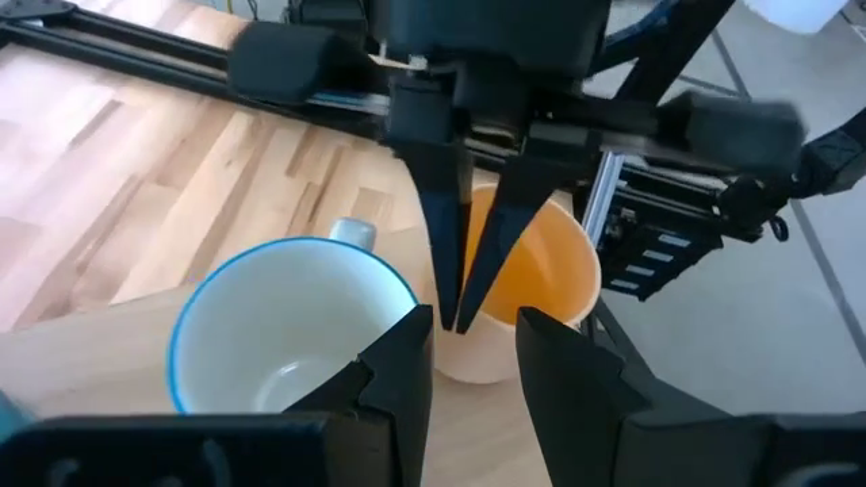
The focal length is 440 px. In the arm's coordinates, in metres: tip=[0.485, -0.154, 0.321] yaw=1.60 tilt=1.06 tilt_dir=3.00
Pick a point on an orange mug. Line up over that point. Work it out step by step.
Orange mug: pixel (533, 276)
Going straight down, the gripper lands: below the picture
Error right in the picture: about 0.072 m
Error up in the picture: about 0.091 m
Picture right, in the arm's axes = (cos(yaw), sin(yaw)) = (cos(1.60), sin(1.60)) = (-0.029, 1.000)
Picture up, in the arm's axes = (-sin(yaw), cos(yaw)) = (-1.000, -0.029)
Move = error right * picture right + error up * picture up = 0.072 * (-0.029, 1.000) + 0.091 * (-1.000, -0.029) = (-0.093, 0.069) m
Goal = tip + move = (0.485, -0.154) + (-0.093, 0.069) = (0.392, -0.085) m
Distance to move = sqrt((-0.093)^2 + 0.069^2) = 0.116 m
Lined up before the move (within 0.02 m)? 0.116 >= 0.02, so no
